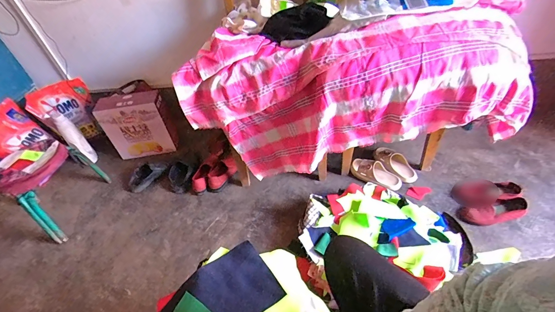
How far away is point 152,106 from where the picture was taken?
1316 mm

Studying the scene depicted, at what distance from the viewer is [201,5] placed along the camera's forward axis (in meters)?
1.243

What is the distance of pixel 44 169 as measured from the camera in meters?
1.098

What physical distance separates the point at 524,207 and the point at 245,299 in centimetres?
109.0

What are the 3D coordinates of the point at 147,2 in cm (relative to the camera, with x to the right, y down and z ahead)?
(-57.6, -68.1, 127.2)

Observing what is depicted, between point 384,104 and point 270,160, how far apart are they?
1.585ft

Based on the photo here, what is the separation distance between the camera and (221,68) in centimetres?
92.2

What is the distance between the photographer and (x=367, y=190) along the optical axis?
1.120 metres

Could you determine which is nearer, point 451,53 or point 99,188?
point 451,53

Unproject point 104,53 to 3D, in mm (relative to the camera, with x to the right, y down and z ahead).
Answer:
(-847, -502, 1407)

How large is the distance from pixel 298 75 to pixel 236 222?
0.621 metres

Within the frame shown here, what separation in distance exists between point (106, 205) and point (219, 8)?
100.0 cm

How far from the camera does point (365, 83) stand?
0.849m

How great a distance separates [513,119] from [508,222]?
0.369 m

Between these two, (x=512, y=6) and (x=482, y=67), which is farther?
(x=512, y=6)

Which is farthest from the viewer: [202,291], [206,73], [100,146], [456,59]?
[100,146]

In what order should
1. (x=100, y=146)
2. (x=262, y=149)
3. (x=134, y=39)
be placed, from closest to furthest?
1. (x=262, y=149)
2. (x=134, y=39)
3. (x=100, y=146)

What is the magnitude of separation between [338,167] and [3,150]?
1531mm

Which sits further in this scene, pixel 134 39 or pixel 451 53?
pixel 134 39

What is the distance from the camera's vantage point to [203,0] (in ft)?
4.025

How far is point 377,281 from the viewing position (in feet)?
1.806

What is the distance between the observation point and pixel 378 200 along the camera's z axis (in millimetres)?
1054

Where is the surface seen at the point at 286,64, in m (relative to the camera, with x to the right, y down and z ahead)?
(0.029, -0.289, 0.906)
